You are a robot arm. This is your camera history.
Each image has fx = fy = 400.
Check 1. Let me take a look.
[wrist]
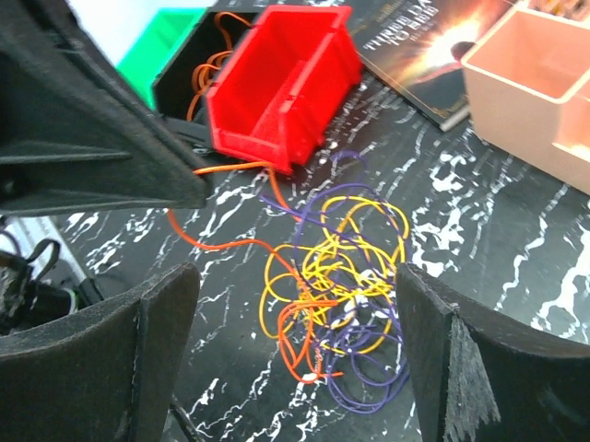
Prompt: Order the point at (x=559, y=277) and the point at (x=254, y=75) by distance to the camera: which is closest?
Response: point at (x=559, y=277)

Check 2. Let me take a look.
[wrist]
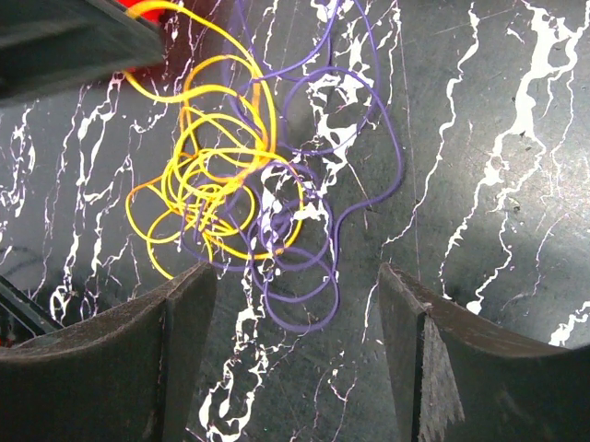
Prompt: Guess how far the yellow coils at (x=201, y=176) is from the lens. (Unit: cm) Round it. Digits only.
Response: 30

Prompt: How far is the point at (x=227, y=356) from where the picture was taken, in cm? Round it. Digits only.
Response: 29

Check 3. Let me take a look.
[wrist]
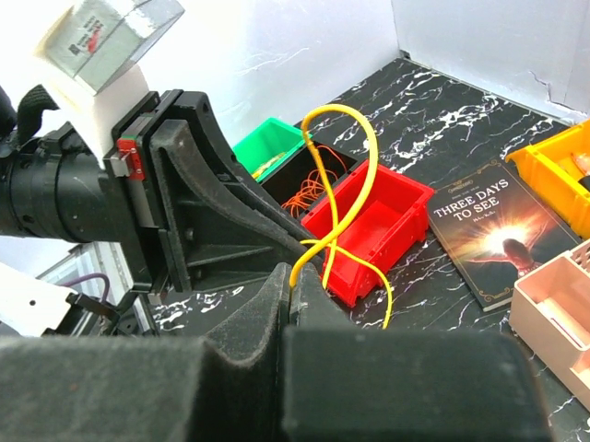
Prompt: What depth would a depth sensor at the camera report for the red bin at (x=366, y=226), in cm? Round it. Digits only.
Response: 61

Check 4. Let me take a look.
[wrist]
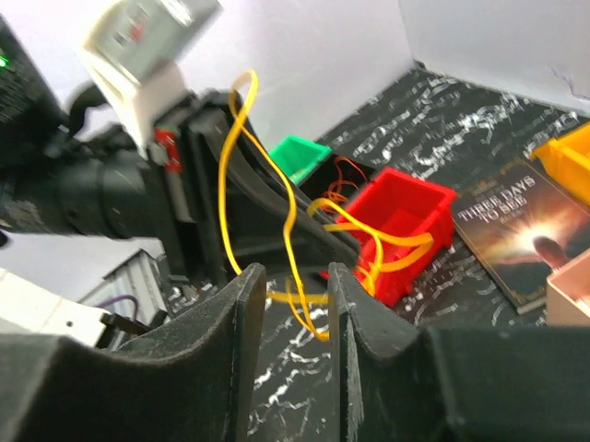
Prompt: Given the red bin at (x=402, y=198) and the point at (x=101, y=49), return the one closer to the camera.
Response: point at (x=101, y=49)

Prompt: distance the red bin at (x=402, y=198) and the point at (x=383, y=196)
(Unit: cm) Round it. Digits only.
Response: 3

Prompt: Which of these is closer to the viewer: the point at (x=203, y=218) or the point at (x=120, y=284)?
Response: point at (x=203, y=218)

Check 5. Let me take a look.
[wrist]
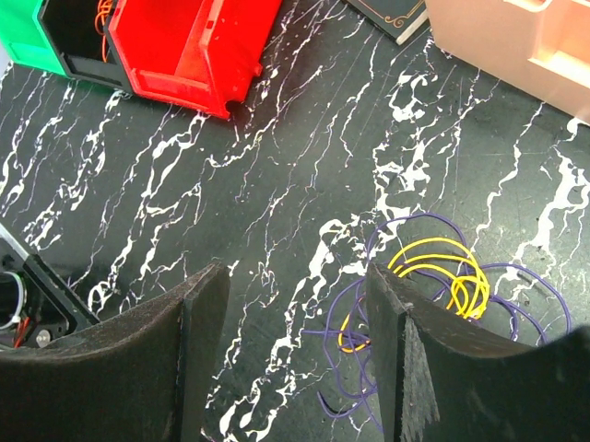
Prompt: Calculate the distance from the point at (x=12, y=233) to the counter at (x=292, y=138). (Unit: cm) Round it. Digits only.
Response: 40

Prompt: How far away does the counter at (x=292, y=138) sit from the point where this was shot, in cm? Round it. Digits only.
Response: 36

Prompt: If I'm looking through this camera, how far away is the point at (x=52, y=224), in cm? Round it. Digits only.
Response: 49

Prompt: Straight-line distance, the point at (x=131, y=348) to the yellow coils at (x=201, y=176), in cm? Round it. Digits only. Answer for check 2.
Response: 23

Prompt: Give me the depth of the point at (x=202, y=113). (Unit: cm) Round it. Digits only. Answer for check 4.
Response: 20

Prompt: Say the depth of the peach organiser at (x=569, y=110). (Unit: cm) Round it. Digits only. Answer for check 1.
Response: 26

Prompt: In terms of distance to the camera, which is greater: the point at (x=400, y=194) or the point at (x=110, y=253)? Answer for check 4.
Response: point at (x=110, y=253)

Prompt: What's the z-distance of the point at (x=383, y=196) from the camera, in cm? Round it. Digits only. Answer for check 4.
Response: 59

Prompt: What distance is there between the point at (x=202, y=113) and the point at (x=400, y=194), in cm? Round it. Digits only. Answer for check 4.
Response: 44

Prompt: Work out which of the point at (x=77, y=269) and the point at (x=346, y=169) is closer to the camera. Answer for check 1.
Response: point at (x=346, y=169)

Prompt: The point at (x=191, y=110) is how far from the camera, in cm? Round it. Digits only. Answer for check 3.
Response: 20

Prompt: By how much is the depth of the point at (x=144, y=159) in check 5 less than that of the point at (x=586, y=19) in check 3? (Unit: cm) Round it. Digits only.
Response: 9

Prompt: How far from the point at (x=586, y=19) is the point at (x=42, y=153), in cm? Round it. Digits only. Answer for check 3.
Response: 67

